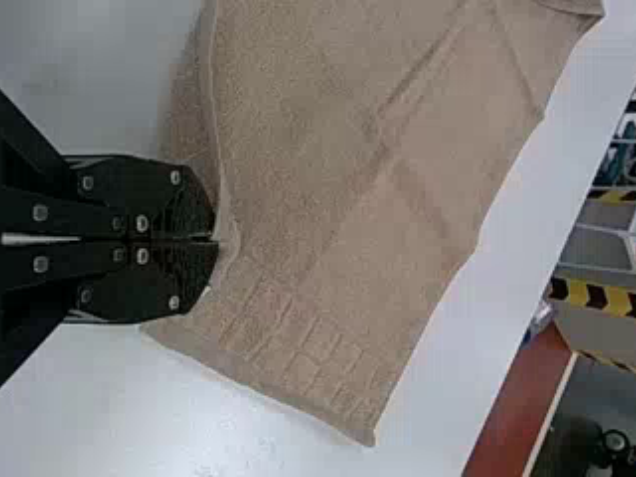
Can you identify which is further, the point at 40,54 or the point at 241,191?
the point at 241,191

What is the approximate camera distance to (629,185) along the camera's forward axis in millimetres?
2259

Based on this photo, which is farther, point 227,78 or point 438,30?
point 438,30

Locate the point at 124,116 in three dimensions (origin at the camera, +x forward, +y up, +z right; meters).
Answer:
(0.253, 0.069, -0.108)

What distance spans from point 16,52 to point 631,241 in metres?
2.130

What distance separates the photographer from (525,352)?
2252mm

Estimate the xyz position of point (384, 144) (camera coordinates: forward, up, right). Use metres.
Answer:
(0.344, 0.076, 0.054)

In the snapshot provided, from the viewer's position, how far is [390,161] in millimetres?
350

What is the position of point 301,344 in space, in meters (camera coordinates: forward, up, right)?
(0.322, -0.078, -0.012)

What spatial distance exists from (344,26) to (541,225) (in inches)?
14.28

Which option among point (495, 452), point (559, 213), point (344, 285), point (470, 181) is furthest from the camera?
point (495, 452)

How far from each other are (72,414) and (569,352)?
10.010 ft

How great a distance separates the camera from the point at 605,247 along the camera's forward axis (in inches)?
81.35

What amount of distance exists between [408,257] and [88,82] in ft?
0.861

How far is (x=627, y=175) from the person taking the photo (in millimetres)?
2305

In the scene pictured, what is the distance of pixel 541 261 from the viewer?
1.755 feet

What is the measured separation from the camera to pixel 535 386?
2.397 m

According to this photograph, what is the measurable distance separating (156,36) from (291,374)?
0.235m

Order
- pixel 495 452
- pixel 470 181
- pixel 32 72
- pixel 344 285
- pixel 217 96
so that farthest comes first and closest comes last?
pixel 495 452 → pixel 470 181 → pixel 344 285 → pixel 217 96 → pixel 32 72

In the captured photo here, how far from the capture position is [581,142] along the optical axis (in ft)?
1.849

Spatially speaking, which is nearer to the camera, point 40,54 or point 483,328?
point 40,54

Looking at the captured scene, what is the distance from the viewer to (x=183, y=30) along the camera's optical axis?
26.4 cm

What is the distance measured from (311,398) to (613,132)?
626mm
